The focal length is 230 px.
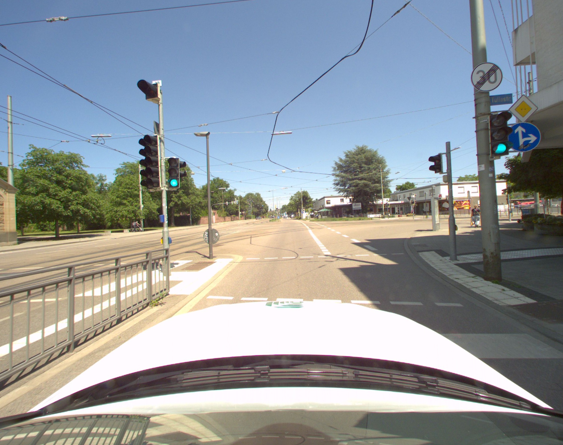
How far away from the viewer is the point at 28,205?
20638 mm

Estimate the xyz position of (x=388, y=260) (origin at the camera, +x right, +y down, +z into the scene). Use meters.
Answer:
(3.37, 1.17, 7.35)

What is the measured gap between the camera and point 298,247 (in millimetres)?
10872

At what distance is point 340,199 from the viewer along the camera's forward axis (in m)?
72.6

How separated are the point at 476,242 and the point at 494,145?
6.48 m

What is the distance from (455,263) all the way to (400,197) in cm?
7032

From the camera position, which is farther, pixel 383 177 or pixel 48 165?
pixel 383 177

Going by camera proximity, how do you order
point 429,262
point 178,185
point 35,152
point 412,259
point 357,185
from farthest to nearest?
point 357,185 > point 35,152 > point 412,259 > point 429,262 > point 178,185

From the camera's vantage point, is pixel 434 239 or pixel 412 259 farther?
pixel 434 239

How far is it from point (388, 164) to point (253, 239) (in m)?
54.3

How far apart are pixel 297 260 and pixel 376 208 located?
65823mm

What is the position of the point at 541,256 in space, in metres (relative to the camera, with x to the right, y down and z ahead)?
(6.90, 0.89, 6.20)

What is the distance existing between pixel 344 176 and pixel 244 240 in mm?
48587

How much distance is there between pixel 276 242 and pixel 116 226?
5030 centimetres

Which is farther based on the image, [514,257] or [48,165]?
[48,165]

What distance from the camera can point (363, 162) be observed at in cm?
5626

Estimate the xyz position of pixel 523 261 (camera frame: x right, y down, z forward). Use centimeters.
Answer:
(617, 98, 596)

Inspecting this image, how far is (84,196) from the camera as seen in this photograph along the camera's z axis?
78.6 feet

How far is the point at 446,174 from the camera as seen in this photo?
6857mm

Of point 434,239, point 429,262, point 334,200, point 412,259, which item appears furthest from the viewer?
point 334,200

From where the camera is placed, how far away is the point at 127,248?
44.6 ft

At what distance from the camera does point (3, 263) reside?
9622mm

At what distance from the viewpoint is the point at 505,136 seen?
4.43 m
